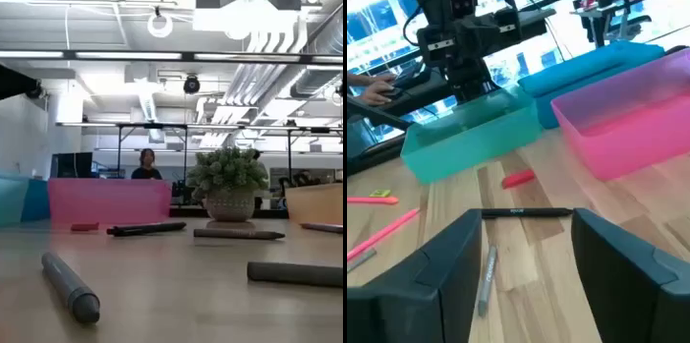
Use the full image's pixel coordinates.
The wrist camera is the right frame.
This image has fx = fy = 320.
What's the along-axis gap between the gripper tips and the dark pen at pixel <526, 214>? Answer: about 10.1 in
